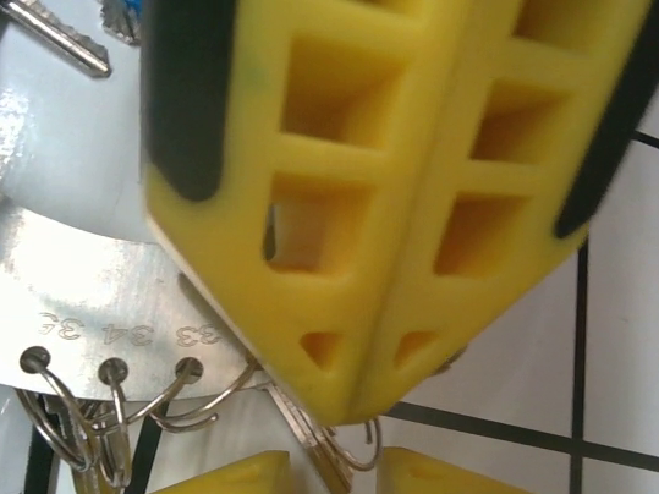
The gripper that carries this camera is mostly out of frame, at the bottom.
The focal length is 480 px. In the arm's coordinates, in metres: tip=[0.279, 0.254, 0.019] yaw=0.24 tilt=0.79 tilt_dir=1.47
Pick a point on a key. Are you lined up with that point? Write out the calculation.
Key: pixel (73, 45)
Going straight down, the gripper lands at: (321, 473)
Offset right in the image: about -0.057 m
Offset up in the image: about 0.093 m
Image right, in the arm's axes = (cos(yaw), sin(yaw)) = (cos(0.24), sin(0.24)) = (0.971, 0.238)
Image up, in the arm's axes = (-sin(yaw), cos(yaw)) = (-0.238, 0.971)
Move = offset right * image right + offset up * image up = -0.057 * (0.971, 0.238) + 0.093 * (-0.238, 0.971) = (-0.077, 0.077) m
New position = tip + move = (0.279, 0.254) + (-0.077, 0.077) = (0.202, 0.331) m
Length of the move = sqrt((-0.077)^2 + 0.077^2) = 0.109 m
Lined up (within 0.02 m)? 0.109 >= 0.02, so no
